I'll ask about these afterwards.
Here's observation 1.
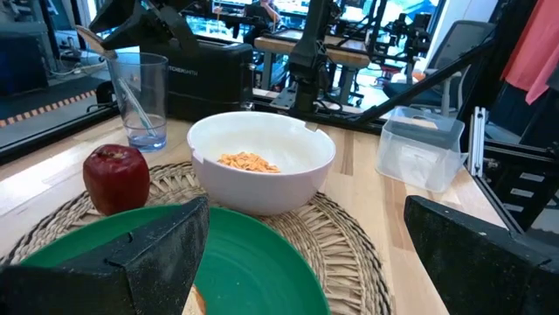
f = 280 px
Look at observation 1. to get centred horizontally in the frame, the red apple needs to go right.
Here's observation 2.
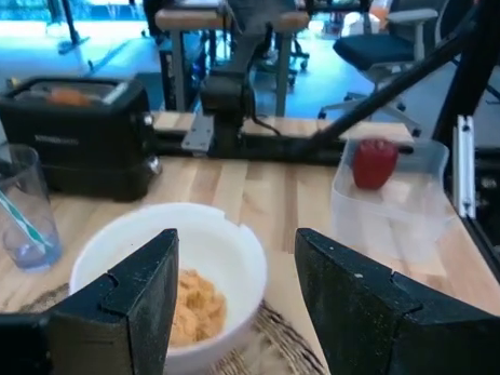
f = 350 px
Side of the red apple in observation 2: right.
